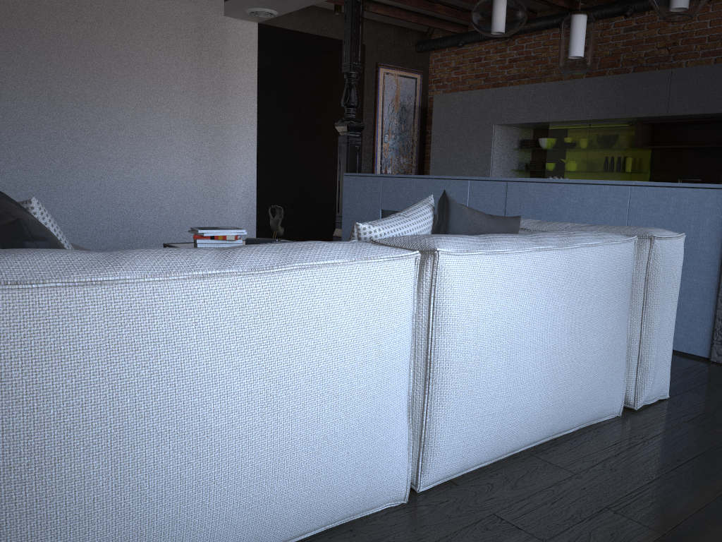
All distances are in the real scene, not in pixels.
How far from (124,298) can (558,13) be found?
6955 mm

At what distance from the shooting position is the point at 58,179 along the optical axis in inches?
226

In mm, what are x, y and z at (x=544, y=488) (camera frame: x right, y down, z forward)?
(501, 580, 1705)

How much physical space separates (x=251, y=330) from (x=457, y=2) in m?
6.53

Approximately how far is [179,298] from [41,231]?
0.56 metres

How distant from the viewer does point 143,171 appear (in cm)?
622

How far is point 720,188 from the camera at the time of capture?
2.91 meters

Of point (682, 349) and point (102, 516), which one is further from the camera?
point (682, 349)

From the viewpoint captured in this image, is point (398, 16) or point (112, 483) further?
point (398, 16)

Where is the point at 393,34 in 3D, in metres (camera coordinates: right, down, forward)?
(0.41, -3.05, 7.94)

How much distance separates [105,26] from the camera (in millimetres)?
5810

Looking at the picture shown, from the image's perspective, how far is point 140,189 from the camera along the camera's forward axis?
245 inches

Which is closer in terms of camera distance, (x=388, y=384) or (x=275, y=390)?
(x=275, y=390)

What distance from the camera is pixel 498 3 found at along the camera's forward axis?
3.88 meters

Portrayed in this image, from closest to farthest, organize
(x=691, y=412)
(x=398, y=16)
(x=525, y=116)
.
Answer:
1. (x=691, y=412)
2. (x=525, y=116)
3. (x=398, y=16)

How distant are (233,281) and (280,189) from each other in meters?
8.40

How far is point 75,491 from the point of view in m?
1.03

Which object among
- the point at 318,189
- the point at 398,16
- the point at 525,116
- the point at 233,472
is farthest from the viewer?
the point at 318,189

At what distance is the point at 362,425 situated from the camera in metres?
1.42

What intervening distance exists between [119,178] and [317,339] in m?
5.38

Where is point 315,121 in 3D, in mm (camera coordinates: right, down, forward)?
(-628, -2116, 8636)

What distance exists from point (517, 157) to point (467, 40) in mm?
1634

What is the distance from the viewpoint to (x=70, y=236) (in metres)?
5.88
